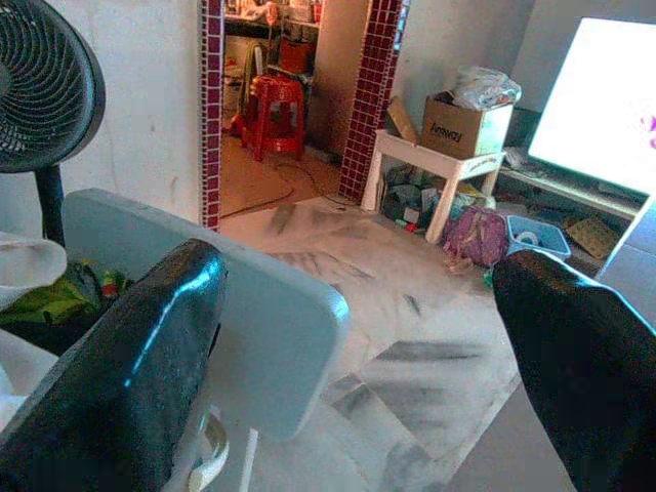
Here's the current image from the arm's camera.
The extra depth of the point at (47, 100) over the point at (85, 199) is 12 cm.
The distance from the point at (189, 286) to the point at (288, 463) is 90 cm.
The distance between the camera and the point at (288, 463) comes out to 86 cm.
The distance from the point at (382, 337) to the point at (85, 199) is 92 cm.
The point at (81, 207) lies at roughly 47 cm from the camera.
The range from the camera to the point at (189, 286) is 8 cm.
